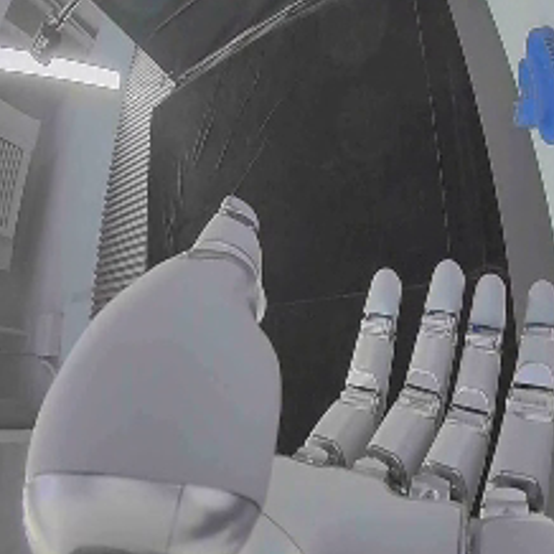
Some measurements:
(1) depth from camera for the spot at pixel x=349, y=255
In centimetres, please. No need to be exact. Tell me briefly.
Solution: Maybe 95 centimetres.
(2) depth from camera for the spot at pixel x=270, y=156
In centimetres, please. No need to be exact. Tell me briefly.
Solution: 119 centimetres from the camera.
(3) 300 centimetres: is the spot at pixel x=245, y=19 farther than that from the camera? (Y/N)
Solution: N.
(4) Which one is deeper in the image, the spot at pixel x=102, y=265 or the spot at pixel x=306, y=24? Tell me briefly.
Solution: Looks like the spot at pixel x=102, y=265.
(5) What distance is the spot at pixel x=199, y=108 from the camera at in centimetres? No need to be exact. Tell me briefly.
Solution: Roughly 151 centimetres.
(6) Please report the distance between the lens and the spot at pixel x=540, y=13. In centimetres, please. No need to be exact. Tell me briefly.
Solution: Around 15 centimetres.
